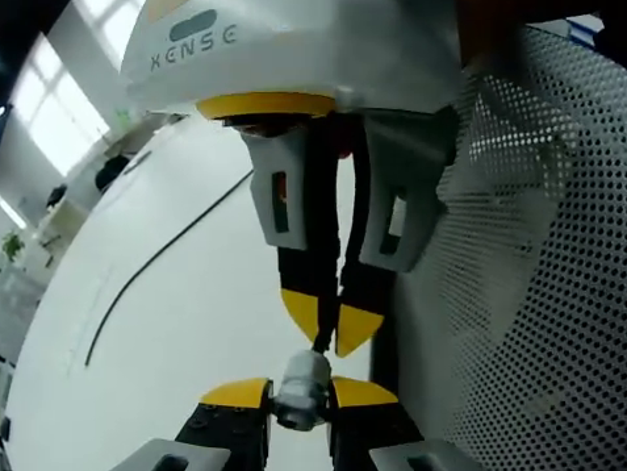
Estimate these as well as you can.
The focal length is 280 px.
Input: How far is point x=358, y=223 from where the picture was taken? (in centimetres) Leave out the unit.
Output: 10.2
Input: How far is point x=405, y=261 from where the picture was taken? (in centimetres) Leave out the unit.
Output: 9.4
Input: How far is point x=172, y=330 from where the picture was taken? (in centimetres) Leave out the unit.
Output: 31.9
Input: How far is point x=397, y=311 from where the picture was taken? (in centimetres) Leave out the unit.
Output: 23.9
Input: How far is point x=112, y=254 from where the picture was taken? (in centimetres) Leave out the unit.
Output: 55.1
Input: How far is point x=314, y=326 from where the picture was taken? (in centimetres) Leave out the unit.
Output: 12.4
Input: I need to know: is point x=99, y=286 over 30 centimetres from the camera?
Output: Yep.
